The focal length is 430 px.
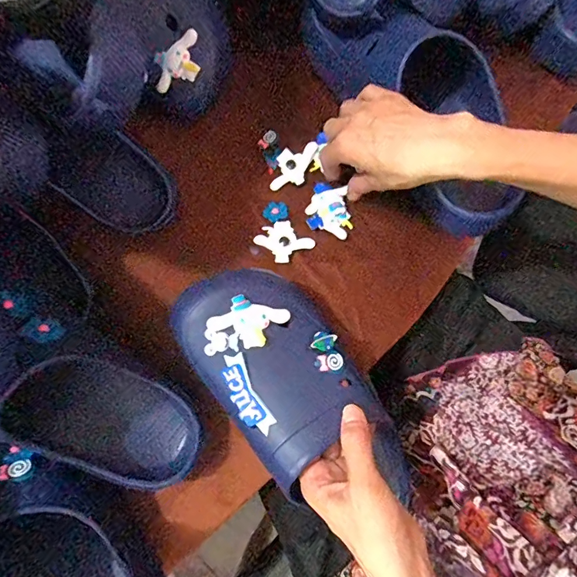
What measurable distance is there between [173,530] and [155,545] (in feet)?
0.07

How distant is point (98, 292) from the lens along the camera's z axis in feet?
1.30

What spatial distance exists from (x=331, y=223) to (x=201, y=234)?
132 mm

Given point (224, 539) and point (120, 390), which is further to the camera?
point (224, 539)

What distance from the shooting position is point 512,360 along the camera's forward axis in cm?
48.4

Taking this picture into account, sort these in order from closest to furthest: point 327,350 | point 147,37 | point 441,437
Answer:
point 327,350, point 147,37, point 441,437

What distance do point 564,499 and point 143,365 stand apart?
0.38 meters

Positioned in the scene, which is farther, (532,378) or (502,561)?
(532,378)

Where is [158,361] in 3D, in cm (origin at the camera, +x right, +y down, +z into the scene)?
(-12.3, 6.9, 40.8)

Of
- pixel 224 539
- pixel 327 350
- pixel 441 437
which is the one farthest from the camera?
pixel 224 539

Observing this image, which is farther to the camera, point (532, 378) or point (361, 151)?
point (532, 378)

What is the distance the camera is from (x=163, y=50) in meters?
0.41

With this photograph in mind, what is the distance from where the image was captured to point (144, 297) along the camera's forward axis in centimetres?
42.2

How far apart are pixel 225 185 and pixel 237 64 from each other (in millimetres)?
122

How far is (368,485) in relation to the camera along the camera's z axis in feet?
0.94

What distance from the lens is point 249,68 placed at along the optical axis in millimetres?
444

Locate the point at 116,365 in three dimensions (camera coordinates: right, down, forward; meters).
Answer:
(-0.152, 0.068, 0.384)

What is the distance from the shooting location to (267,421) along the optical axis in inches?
12.54

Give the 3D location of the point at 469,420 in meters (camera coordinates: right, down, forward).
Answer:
(0.194, 0.141, 0.463)

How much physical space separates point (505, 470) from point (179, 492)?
311 mm

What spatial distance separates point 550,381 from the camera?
0.47m

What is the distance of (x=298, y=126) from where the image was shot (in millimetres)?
467

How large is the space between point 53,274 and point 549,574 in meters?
0.45
